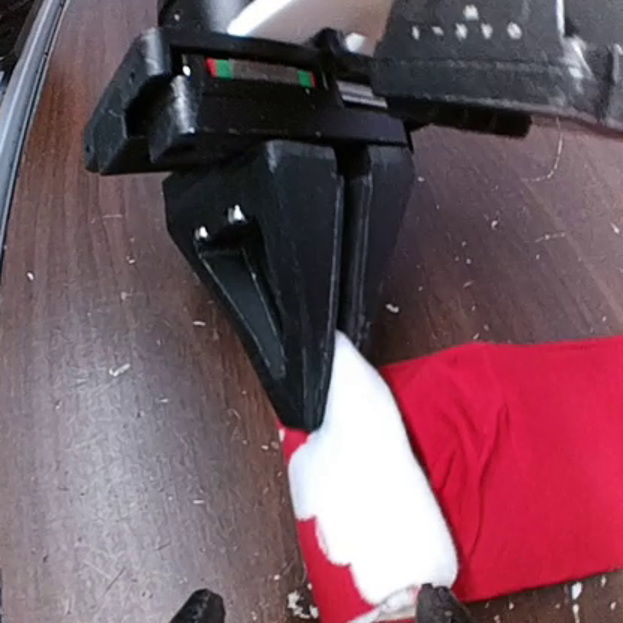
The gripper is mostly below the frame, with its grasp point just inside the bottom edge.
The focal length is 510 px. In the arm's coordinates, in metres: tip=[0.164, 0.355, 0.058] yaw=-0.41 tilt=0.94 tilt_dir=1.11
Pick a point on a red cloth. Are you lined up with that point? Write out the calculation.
Red cloth: pixel (578, 460)
Going straight down, the gripper lands at: (315, 613)
Offset right in the image: about 0.091 m
Offset up in the image: about 0.043 m
Image right, in the arm's axes = (cos(yaw), sin(yaw)) = (cos(-0.41), sin(-0.41)) = (0.917, -0.399)
Image up, in the arm's axes = (-sin(yaw), cos(yaw)) = (0.399, 0.917)
Move = offset right * image right + offset up * image up = 0.091 * (0.917, -0.399) + 0.043 * (0.399, 0.917) = (0.101, 0.003) m
Goal = tip + move = (0.164, 0.355) + (0.101, 0.003) = (0.265, 0.358) m
Distance to move = sqrt(0.101^2 + 0.003^2) = 0.101 m
Lined up (within 0.02 m)? 0.101 >= 0.02, so no
